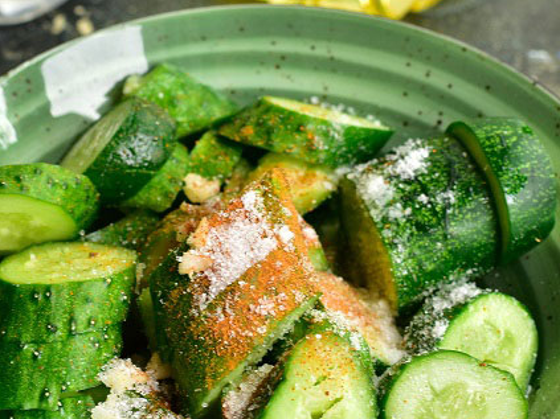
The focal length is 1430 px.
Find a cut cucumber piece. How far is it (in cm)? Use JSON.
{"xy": [231, 294], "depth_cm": 34.2}
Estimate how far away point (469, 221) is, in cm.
37.8
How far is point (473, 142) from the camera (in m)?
0.39
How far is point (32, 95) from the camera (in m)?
0.41
